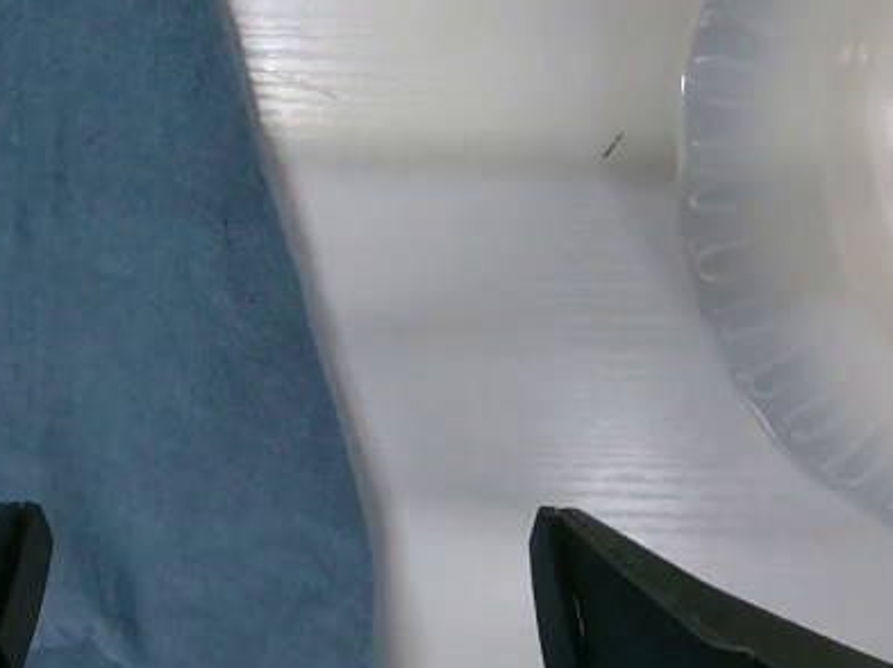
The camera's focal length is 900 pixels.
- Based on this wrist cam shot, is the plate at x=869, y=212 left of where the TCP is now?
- No.
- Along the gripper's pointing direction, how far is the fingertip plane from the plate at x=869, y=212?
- 93 mm.
